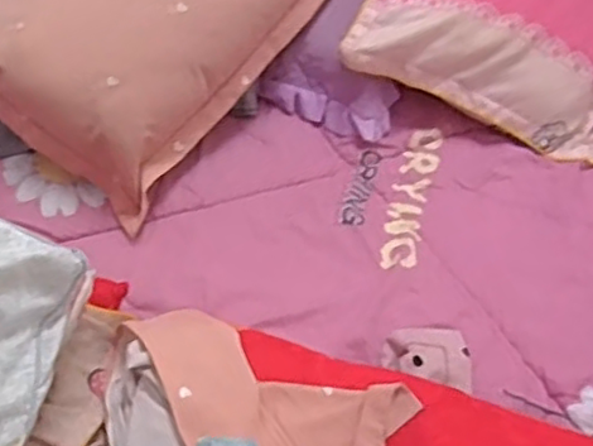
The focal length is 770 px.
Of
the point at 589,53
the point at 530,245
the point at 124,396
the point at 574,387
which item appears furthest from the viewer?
the point at 589,53

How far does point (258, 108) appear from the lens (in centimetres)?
114.5

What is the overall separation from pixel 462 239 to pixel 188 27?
450 mm

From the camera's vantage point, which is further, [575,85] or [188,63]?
[575,85]

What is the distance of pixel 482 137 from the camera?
114.7 centimetres

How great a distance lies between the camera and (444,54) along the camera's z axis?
3.592 ft

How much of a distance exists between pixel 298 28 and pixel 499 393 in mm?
553

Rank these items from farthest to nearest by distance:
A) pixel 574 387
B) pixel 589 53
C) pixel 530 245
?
pixel 589 53, pixel 530 245, pixel 574 387

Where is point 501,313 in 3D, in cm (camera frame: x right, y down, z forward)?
(24.5, 11.2, 98.0)

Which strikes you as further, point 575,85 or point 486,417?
point 575,85

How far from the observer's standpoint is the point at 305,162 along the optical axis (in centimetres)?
110.7

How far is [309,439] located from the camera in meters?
0.818

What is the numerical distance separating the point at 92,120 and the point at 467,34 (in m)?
0.513

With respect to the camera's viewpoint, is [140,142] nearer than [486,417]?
No

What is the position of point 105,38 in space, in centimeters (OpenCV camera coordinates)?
(-24.1, -23.1, 95.8)

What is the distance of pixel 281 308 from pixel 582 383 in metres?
0.355

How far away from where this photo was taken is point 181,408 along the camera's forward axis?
30.82 inches

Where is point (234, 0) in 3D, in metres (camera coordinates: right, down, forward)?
(-0.085, -0.289, 1.022)

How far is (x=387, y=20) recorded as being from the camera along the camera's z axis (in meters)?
1.089

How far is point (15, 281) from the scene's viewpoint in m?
0.721

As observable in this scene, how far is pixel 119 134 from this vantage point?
0.963 meters

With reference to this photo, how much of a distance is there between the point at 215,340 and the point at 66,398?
0.596 feet

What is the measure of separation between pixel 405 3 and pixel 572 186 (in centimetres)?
33.5
